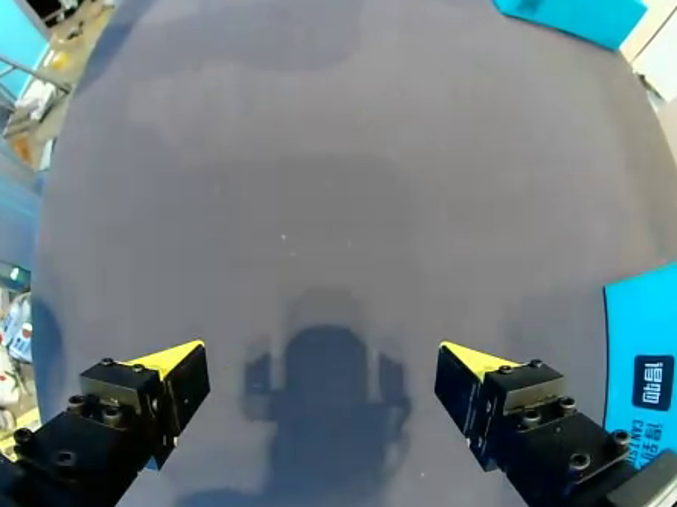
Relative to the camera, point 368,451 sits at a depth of 0.231 metres.
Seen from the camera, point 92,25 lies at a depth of 1.311 metres.
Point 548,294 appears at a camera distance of 0.261 metres.
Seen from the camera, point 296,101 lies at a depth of 0.292 metres.
